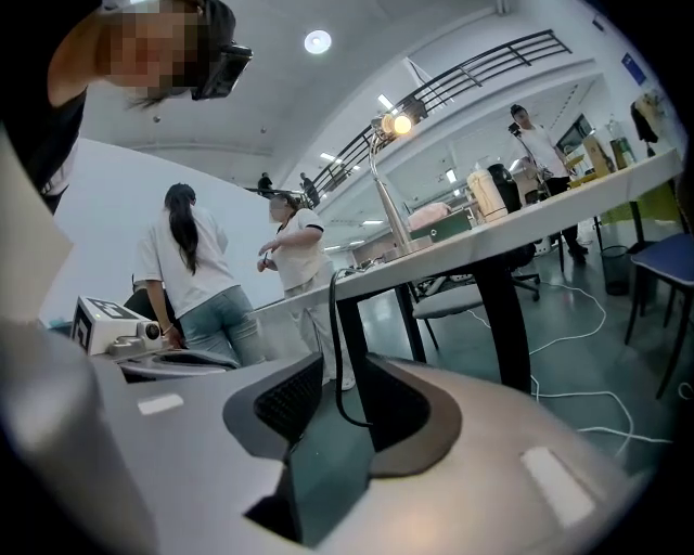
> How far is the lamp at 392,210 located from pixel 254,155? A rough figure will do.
That's roughly 21 ft.
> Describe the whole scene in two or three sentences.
A fisheye view from a gripper shows a large, bright indoor space with several people standing around and a long table with a lit lamp on it. The gripper's dark, textured jaws fill the bottom of the view, and white cables run across the greenish floor. An upper level with a dark railing is visible in the background.
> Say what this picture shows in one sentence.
It shows a gripper's wide-angle view of people in a spacious workspace with a light-topped table, a lit lamp and a railed upper level.
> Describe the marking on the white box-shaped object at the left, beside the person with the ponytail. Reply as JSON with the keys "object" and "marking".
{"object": "white box-shaped object", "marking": "black-and-white blocky pattern"}
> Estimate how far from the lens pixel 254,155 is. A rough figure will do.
15 ft.
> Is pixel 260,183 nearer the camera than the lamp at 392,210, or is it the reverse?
Should be the lamp at 392,210.
